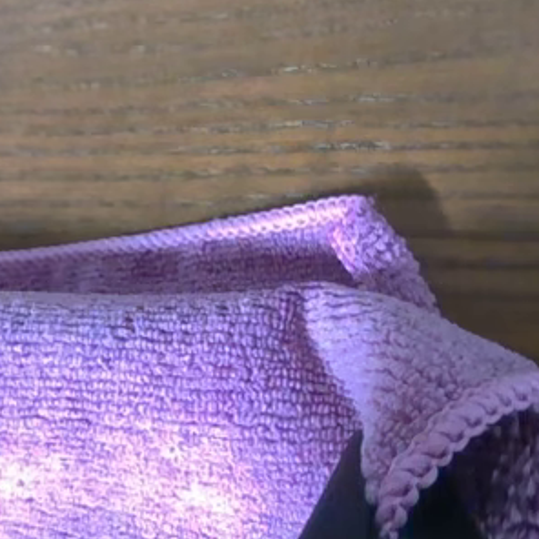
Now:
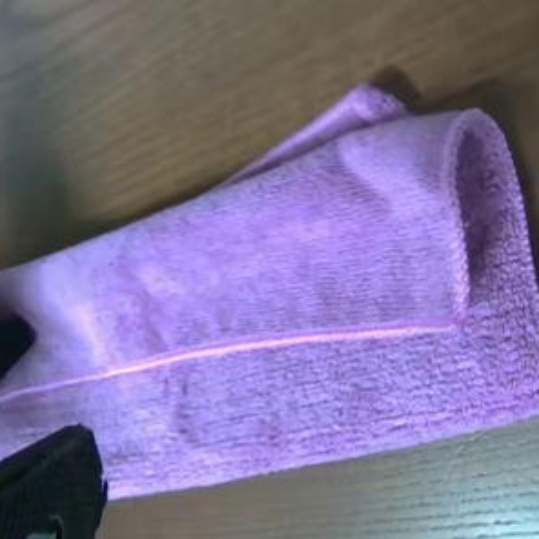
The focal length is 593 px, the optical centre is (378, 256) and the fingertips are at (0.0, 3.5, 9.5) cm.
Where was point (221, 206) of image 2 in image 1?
[30, 332]
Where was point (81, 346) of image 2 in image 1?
out of view
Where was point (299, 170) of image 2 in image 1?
[219, 317]
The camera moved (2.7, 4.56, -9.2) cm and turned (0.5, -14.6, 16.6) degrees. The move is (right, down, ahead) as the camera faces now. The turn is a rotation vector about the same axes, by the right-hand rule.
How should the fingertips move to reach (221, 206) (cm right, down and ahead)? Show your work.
Match in image 1: (30, 332)
Lens distortion: small
With the camera's turn undone = (30, 332) rotated by (-0.5, 14.6, -16.6) degrees = (240, 396)
Shift in y = 396 - 206 = 190 px
Pixels from centre = 396 - 256 = 140 px
Depth = (focal length * move down - pixels from centre * move ahead) / shift = (593 * 4.56 - 140 * (-9.2)) / 190 = (2704.08 - (-1288)) / 190 = 3992.08 / 190 = 21.0 cm
Right of the camera = (x - centre x) * depth / focal length = (221 - 378) * 21.0 / 593 = -5.6 cm
Down from the camera = (y - centre y) * depth / focal length = (206 - 256) * 21.0 / 593 = -1.8 cm
Offset = (right, down, depth) - fingertips = (-5.6, -1.8, 21.0) - (0.0, 3.5, 9.5) = (-5.6, -5.3, 11.5) cm
Would the fingertips close on that exact spot? no
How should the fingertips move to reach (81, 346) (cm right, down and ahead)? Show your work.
Match in image 1: out of view, so can't triangulate
Estimated depth ~ 26.6 cm
Right of the camera ~ -13.5 cm
Down from the camera ~ 4.1 cm
Offset = (right, down, depth) - fingertips = (-13.5, 4.1, 26.6) - (0.0, 3.5, 9.5) = (-13.5, 0.6, 17.1) cm
Would the fingertips close on that exact spot? no
